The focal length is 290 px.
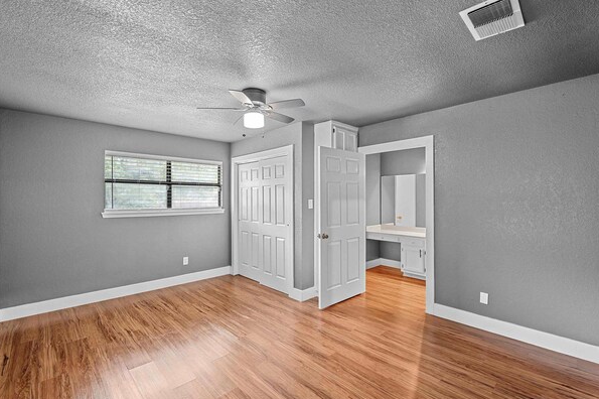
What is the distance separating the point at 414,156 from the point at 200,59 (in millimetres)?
4510

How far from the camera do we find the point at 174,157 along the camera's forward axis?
4.80m

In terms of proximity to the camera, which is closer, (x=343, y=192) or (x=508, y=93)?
(x=508, y=93)

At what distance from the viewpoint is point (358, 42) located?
2050 mm

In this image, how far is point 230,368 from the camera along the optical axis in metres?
2.48

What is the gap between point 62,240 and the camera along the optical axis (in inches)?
150

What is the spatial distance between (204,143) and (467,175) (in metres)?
4.14

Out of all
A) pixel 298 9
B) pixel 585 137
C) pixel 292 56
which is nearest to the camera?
pixel 298 9

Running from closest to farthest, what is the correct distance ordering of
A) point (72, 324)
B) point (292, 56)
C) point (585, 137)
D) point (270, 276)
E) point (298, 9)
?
point (298, 9), point (292, 56), point (585, 137), point (72, 324), point (270, 276)

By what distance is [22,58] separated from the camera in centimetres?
223

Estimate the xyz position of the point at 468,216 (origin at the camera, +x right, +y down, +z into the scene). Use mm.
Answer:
(1934, 190, 3366)

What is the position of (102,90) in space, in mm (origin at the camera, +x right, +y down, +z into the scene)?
(-1980, -1094, 2877)

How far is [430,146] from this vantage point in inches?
144

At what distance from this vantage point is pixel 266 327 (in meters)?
3.25

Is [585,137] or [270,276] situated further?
[270,276]

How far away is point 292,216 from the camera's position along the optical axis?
4.26 meters

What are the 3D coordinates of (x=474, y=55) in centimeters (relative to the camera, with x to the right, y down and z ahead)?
(135, -110, 226)

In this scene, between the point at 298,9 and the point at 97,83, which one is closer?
the point at 298,9

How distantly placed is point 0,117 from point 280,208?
11.8ft

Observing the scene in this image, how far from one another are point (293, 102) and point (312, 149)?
172cm

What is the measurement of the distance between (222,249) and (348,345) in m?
3.26

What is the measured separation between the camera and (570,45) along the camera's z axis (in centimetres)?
211

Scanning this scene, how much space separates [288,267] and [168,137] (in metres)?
2.89
